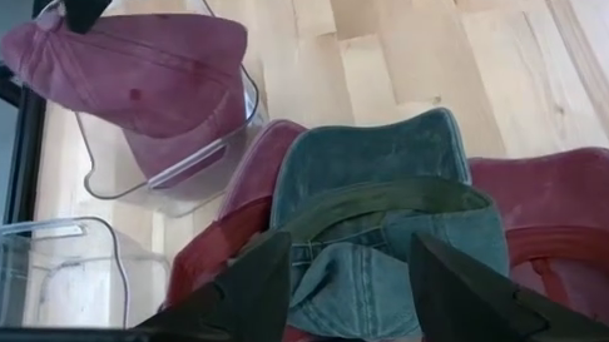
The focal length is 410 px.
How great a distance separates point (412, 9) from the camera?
486 millimetres

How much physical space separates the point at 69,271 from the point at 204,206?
6.53 inches

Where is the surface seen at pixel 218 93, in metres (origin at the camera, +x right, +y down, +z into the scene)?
(-0.077, -0.070, 0.370)

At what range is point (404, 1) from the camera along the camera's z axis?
1.618 ft

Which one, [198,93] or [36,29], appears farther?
[198,93]

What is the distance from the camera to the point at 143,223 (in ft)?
1.469

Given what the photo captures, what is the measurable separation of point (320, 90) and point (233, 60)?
13.1cm

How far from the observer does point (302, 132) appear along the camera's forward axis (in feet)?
1.293

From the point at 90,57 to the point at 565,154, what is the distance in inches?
16.38

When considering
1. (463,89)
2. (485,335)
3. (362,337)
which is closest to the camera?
(485,335)

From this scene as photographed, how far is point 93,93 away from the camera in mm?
328

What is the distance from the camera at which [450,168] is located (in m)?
0.324

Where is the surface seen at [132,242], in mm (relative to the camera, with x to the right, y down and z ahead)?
(-187, 78, 442)

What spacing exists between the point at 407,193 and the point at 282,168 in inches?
4.51

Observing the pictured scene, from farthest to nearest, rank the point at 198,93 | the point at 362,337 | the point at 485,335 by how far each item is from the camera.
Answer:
the point at 198,93, the point at 362,337, the point at 485,335

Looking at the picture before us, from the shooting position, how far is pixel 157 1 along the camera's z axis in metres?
0.573

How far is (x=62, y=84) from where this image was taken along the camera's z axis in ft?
1.041

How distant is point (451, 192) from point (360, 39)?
0.818 feet

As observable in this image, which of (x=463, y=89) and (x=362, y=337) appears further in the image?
(x=463, y=89)

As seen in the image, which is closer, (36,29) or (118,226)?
(36,29)

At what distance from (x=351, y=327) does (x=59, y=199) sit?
38.5cm

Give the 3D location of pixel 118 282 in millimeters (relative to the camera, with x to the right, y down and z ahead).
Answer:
(-196, 118, 429)

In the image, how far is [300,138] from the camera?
1.252 ft
